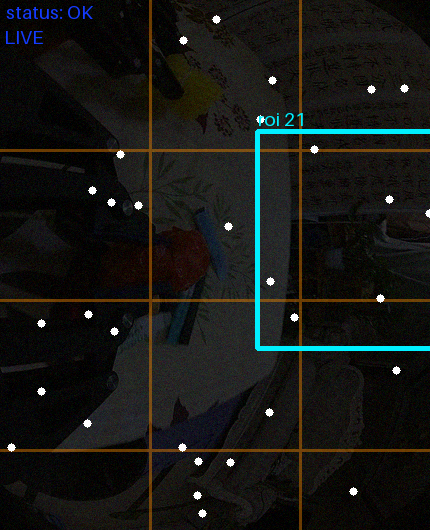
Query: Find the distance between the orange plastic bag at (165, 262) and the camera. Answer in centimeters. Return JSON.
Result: {"value_cm": 11.7}
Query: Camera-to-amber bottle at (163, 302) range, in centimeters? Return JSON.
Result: {"value_cm": 16.5}
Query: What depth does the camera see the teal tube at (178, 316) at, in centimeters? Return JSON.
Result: {"value_cm": 18.7}
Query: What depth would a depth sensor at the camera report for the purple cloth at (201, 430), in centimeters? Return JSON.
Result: {"value_cm": 107.3}
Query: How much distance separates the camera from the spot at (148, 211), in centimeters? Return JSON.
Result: {"value_cm": 17.0}
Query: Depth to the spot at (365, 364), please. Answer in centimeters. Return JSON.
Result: {"value_cm": 336.4}
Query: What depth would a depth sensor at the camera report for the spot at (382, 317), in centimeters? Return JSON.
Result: {"value_cm": 101.3}
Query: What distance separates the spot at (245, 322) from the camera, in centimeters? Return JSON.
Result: {"value_cm": 29.0}
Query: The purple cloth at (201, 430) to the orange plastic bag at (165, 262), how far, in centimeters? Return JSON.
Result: {"value_cm": 150.0}
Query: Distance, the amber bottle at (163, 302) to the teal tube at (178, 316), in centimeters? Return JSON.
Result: {"value_cm": 2.9}
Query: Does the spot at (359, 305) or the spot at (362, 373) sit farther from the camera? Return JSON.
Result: {"value": "spot at (362, 373)"}
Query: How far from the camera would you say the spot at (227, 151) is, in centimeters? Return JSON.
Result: {"value_cm": 25.1}
